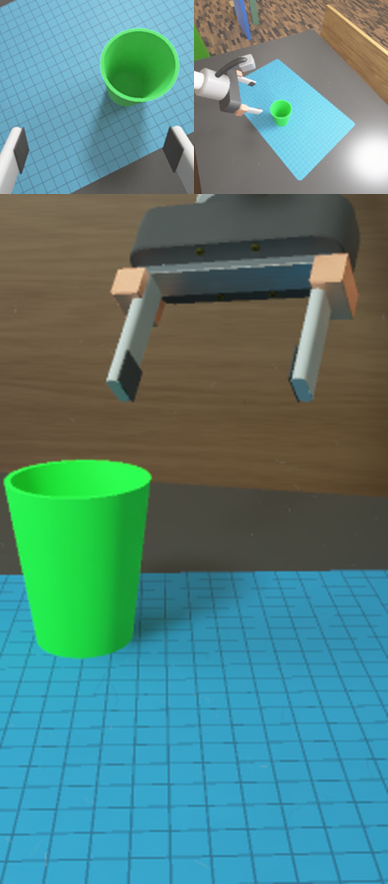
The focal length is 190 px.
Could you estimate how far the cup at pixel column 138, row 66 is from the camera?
25.7 cm.

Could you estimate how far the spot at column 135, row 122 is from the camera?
26.7 cm.

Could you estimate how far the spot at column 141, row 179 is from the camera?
25.0 cm.

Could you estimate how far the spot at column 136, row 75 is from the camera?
27.7 cm.

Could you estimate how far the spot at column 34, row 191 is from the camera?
24.7 cm.

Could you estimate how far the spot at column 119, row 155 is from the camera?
25.7 cm.

